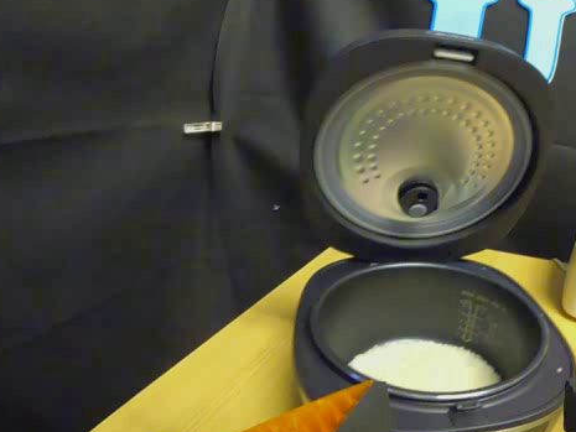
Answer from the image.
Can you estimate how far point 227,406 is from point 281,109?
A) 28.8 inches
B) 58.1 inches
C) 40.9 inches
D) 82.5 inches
A)
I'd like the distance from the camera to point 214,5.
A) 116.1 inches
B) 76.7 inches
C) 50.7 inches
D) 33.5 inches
D)
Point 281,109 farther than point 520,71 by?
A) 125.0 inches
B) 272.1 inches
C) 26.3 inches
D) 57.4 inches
C)
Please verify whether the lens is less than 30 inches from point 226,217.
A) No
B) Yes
A)
